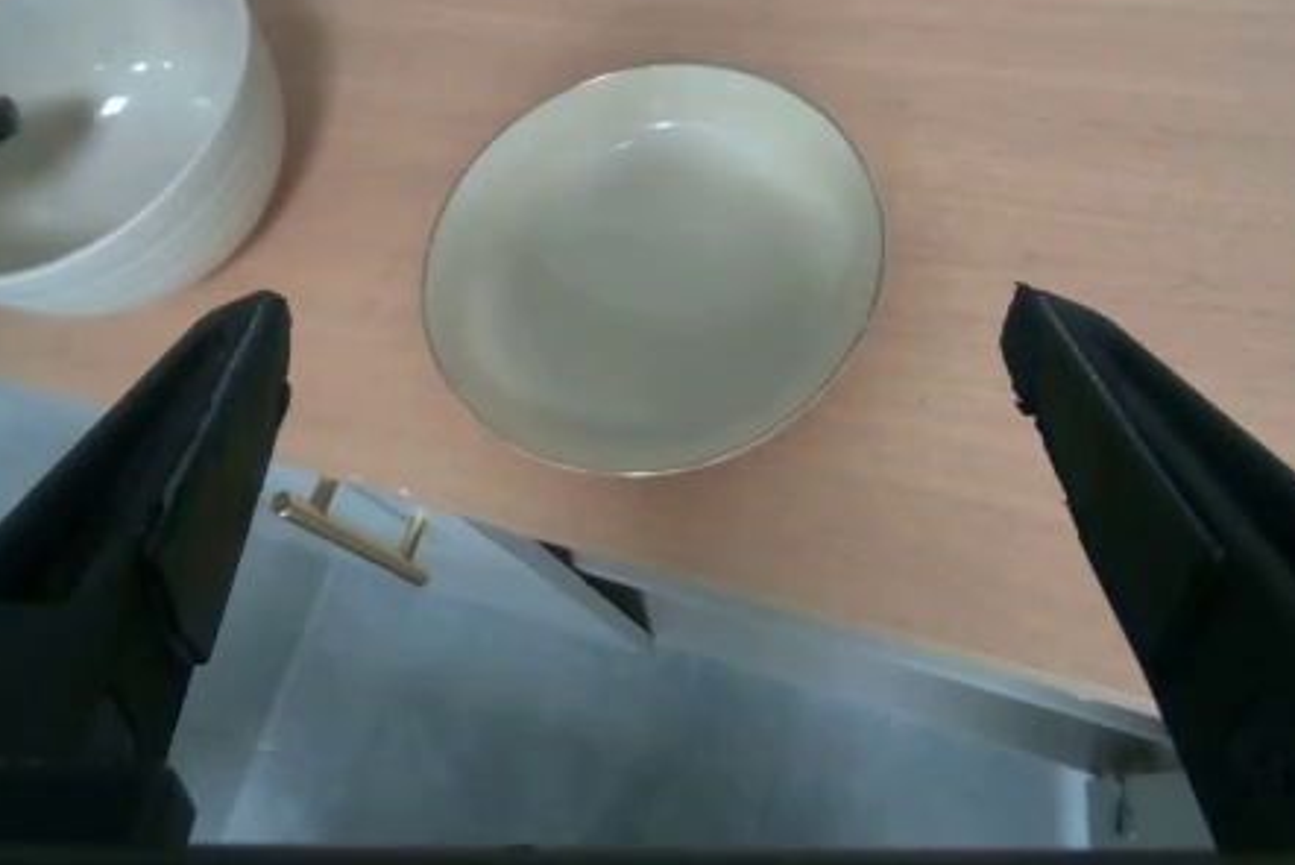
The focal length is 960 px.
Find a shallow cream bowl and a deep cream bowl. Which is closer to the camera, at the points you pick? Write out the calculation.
Shallow cream bowl: pixel (654, 256), depth ≈ 30.3 cm
Deep cream bowl: pixel (89, 107), depth ≈ 38.2 cm
Depths: 30.3 < 38.2
Answer: shallow cream bowl
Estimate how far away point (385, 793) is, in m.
1.013
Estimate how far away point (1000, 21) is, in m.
0.320
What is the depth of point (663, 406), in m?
0.278
